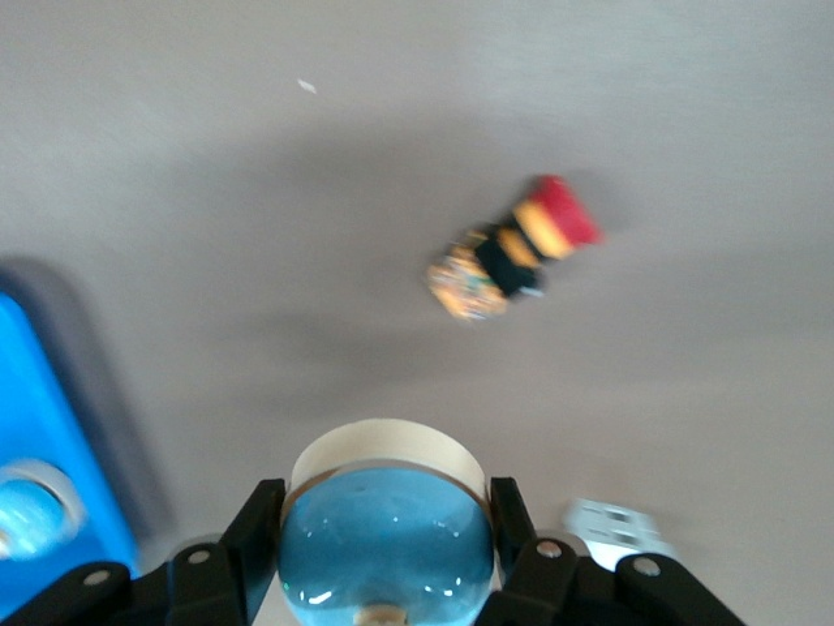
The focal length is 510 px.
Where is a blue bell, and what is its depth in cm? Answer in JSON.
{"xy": [386, 539], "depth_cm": 11.3}
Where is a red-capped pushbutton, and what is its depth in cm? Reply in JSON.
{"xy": [512, 249], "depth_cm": 23.4}
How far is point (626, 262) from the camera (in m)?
0.256
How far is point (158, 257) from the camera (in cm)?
28.3
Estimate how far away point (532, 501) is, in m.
0.320
